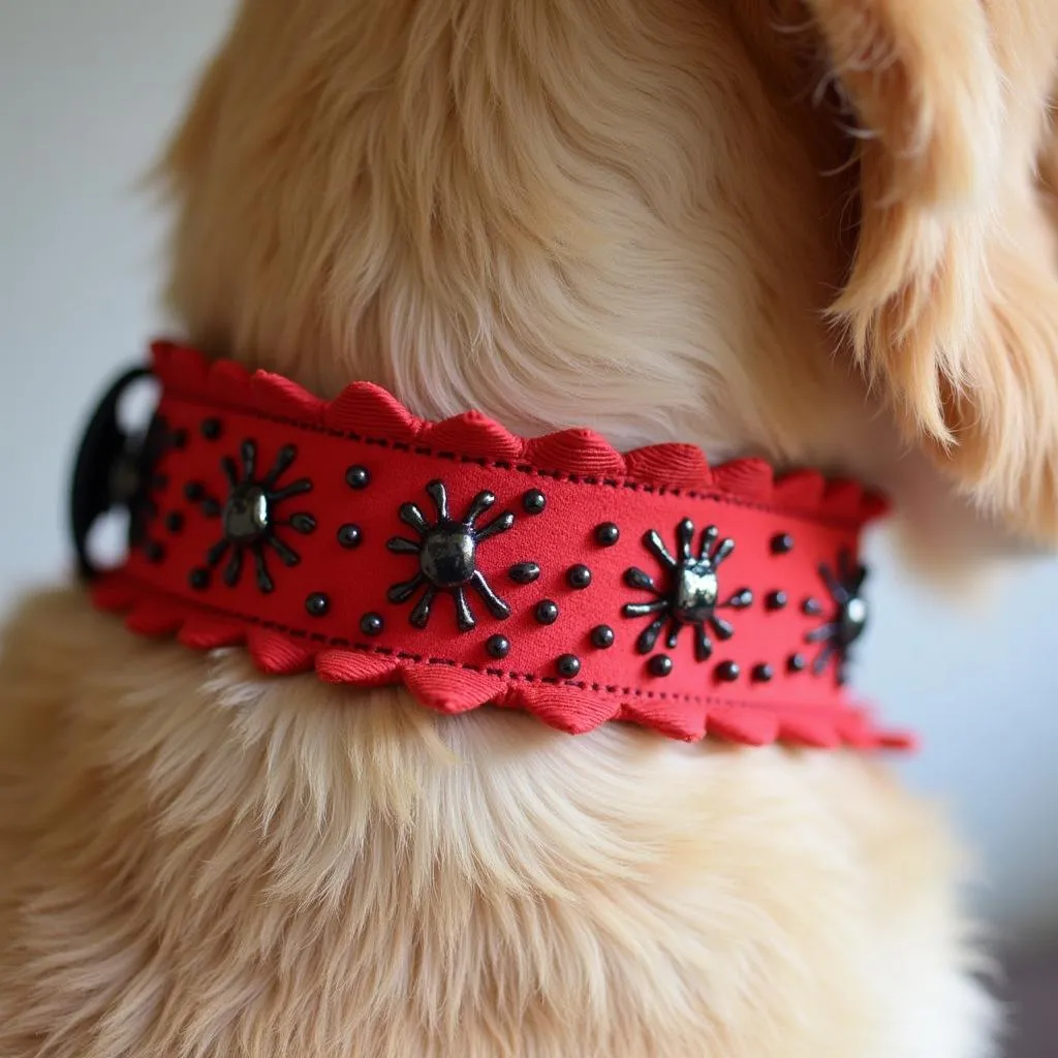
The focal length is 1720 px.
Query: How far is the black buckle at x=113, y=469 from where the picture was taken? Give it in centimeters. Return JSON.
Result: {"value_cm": 30.4}
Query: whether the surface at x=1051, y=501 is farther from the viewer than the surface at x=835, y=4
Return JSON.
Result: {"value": true}
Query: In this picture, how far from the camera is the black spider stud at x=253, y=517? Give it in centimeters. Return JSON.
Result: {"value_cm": 24.4}
